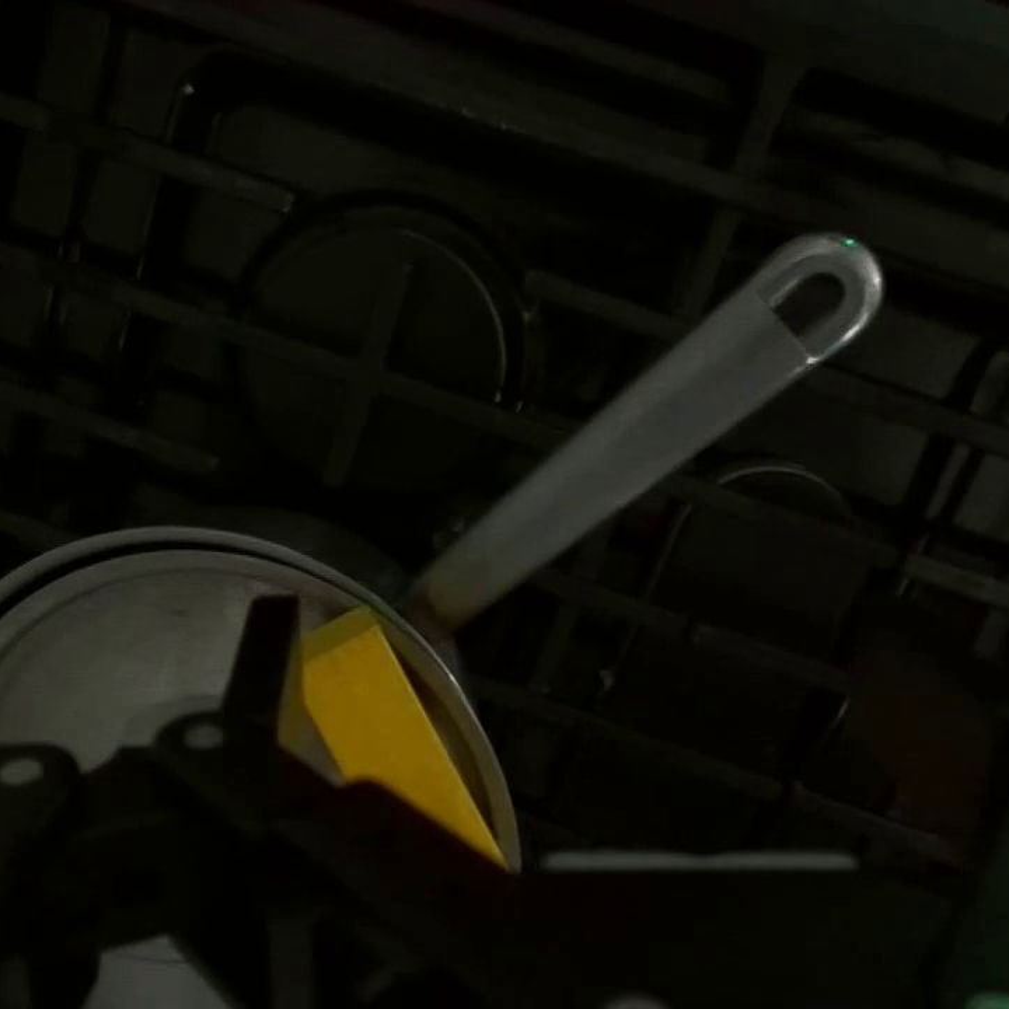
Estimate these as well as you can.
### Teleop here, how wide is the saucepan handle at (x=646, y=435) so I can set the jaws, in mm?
Around 25 mm, I'd say.

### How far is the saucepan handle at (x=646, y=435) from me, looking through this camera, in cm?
26.7 cm from the camera.

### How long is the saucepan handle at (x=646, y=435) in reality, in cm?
It measures roughly 14.8 cm.

